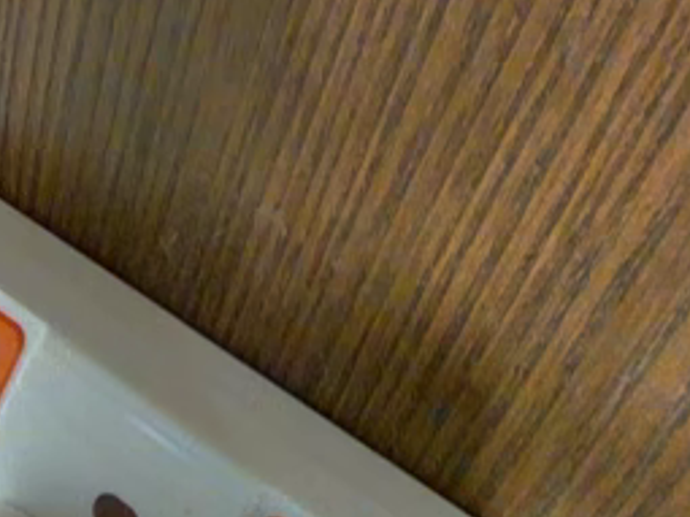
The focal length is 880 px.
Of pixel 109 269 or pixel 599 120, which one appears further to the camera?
pixel 109 269

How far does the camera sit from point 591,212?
0.095 metres

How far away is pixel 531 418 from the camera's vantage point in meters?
0.103

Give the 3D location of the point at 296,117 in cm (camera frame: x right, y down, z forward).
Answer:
(-0.6, -1.7, 10.7)

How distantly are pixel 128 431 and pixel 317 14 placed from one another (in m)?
0.054

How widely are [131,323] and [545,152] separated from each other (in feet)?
0.184

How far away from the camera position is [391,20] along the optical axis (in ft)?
0.323

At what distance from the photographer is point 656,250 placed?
9.3 cm

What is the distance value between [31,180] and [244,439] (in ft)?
0.181

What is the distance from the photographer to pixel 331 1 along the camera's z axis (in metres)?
0.101

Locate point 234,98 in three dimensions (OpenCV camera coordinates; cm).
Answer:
(-1.4, -2.0, 11.0)

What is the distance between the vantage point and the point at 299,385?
0.117m

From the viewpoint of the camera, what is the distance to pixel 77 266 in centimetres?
12.1

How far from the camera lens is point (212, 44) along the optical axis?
0.109m

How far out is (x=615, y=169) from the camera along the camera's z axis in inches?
3.65

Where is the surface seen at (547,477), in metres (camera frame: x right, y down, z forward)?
(0.023, 0.025, 0.105)

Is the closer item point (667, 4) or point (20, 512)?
point (667, 4)

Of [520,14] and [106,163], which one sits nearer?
[520,14]

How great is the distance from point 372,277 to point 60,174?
51 mm

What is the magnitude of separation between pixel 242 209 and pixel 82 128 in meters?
0.028
